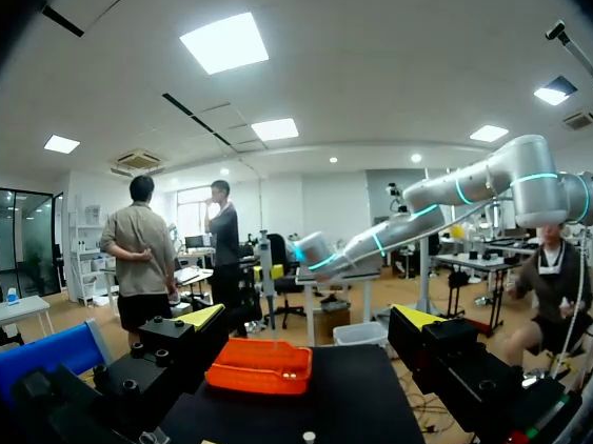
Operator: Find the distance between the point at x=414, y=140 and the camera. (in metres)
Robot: 3.58 m
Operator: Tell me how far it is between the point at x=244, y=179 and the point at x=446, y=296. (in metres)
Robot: 5.06 m
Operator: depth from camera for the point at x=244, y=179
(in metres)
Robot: 5.52 m
